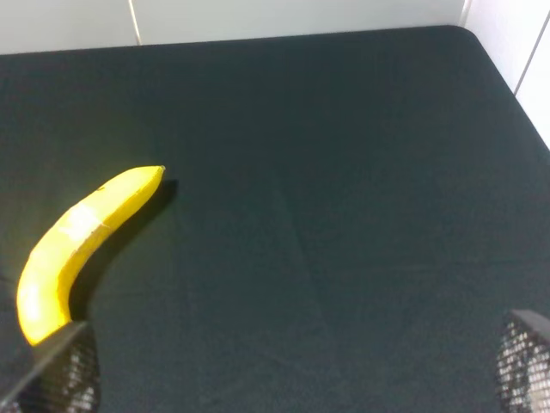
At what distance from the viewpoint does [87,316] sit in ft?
1.32

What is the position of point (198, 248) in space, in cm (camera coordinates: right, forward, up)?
(-6.7, 44.8, -3.5)

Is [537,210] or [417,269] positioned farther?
[537,210]

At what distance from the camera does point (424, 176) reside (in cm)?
50.7

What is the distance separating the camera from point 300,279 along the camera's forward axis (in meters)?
0.43

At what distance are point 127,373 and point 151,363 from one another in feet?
0.06

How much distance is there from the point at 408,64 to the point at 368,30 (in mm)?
87

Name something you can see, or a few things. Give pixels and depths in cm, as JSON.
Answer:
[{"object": "banana", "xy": [82, 237], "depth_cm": 41.6}]

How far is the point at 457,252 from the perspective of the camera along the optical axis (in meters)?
0.45

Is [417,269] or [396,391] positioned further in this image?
[417,269]

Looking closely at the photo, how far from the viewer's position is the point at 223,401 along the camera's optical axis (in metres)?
0.36

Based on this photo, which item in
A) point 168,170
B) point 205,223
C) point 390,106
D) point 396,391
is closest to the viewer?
point 396,391

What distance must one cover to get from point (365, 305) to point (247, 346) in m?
0.10

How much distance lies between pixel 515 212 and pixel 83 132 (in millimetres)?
427

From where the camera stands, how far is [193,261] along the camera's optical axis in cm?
43.9

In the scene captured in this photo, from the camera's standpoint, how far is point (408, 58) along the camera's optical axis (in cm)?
64.4

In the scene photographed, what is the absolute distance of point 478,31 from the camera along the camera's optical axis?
2.268 feet

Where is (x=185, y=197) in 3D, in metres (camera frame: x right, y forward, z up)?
(-0.085, 0.486, 0.009)
